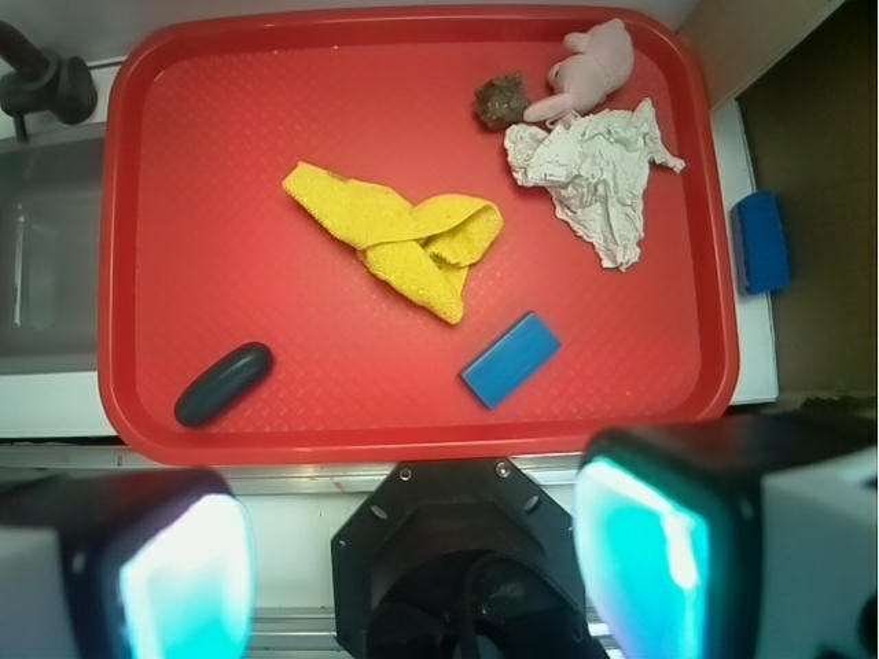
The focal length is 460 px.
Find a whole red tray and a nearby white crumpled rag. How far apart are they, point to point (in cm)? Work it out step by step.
Whole red tray: at (249, 165), depth ≈ 30.1 cm
Nearby white crumpled rag: at (594, 170), depth ≈ 28.4 cm
Gap across the image ≈ 22.6 cm
Depth gap = 30.1 − 28.4 = 1.7 cm
Distance = √(gap across the image² + depth gap²) = √(22.6² + 1.7²) = 22.7 cm
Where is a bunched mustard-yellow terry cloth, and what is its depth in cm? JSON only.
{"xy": [397, 235], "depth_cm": 28.2}
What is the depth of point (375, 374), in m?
0.292
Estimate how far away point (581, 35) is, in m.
0.289
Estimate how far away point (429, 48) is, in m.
0.310
